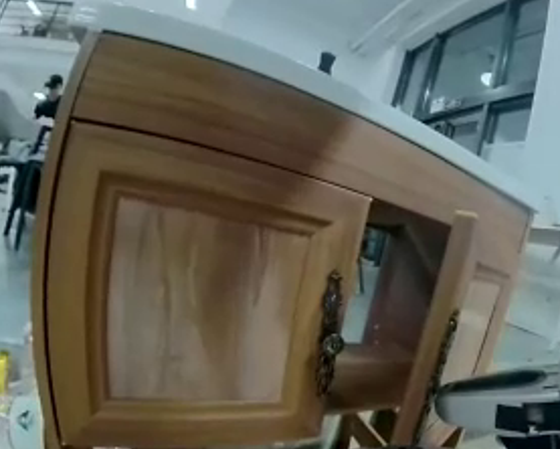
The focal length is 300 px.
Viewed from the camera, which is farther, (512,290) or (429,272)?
(429,272)

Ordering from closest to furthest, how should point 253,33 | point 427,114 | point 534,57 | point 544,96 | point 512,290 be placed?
point 512,290
point 544,96
point 534,57
point 427,114
point 253,33

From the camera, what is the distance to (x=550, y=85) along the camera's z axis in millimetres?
2204

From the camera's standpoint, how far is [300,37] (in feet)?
19.573

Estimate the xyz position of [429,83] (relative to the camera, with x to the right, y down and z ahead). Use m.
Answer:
(2.337, -2.527, 4.750)

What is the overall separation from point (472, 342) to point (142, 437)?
44.3 centimetres

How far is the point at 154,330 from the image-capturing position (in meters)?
0.274

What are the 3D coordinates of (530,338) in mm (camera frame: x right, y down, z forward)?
(1620, 715, 1450)

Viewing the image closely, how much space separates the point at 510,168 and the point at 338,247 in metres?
3.570

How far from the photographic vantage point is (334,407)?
335 mm

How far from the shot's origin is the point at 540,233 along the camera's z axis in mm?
1534

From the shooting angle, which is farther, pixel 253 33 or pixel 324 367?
pixel 253 33

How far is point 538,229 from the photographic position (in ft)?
4.936

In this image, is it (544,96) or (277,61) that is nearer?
(277,61)

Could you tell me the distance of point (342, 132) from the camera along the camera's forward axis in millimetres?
301

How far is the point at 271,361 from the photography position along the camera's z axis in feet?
0.973

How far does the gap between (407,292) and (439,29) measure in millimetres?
5914

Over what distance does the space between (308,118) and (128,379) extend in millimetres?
288

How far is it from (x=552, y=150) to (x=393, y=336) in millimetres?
2753

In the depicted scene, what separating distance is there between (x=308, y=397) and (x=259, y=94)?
11.88 inches

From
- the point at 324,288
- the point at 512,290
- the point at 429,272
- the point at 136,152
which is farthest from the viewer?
the point at 429,272

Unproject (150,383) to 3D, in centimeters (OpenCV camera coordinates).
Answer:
(-12.9, 13.8, 27.1)

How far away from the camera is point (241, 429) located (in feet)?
0.935
